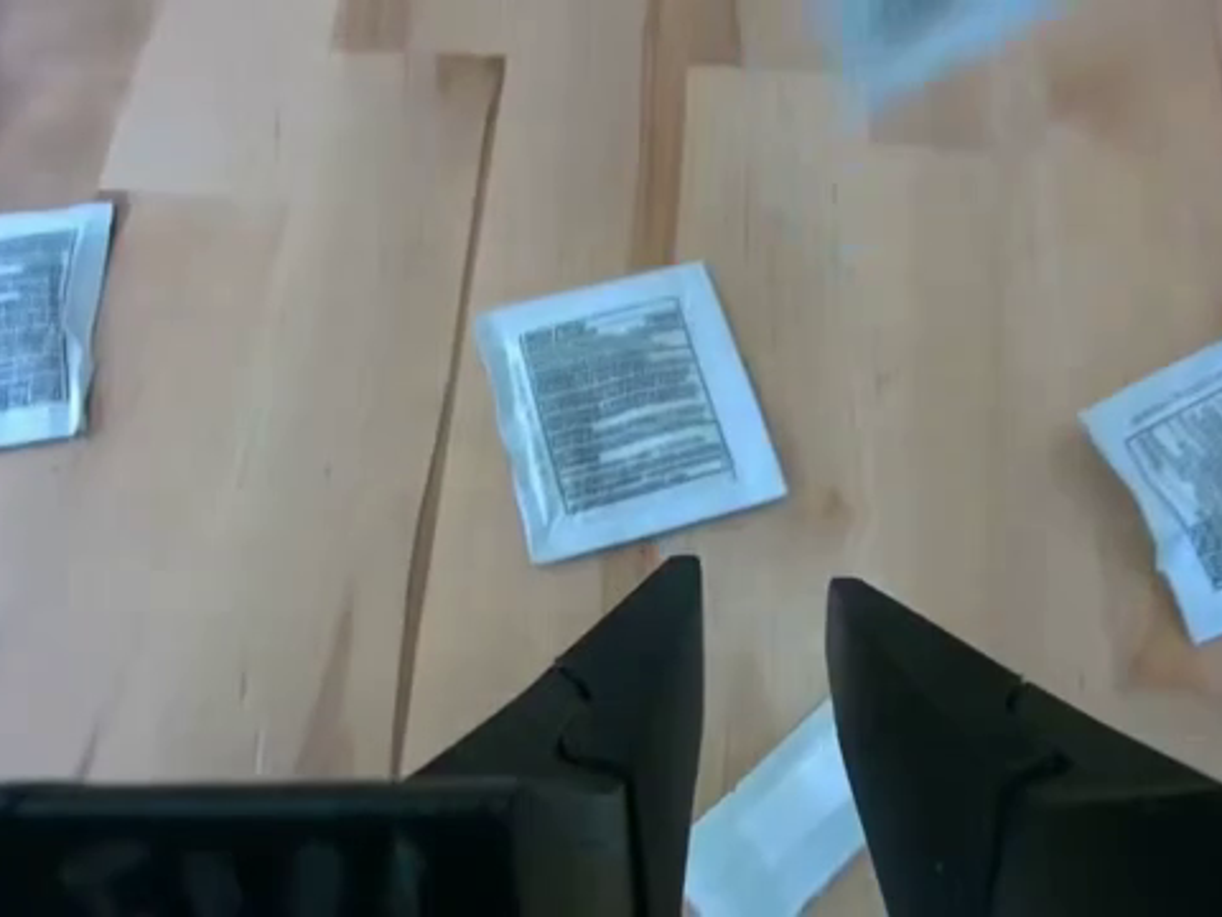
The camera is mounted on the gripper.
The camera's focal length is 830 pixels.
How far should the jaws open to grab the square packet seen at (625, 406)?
about 5.2 centimetres
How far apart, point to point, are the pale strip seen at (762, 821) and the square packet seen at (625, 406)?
about 8.2 centimetres
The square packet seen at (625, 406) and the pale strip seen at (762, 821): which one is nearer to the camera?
the pale strip
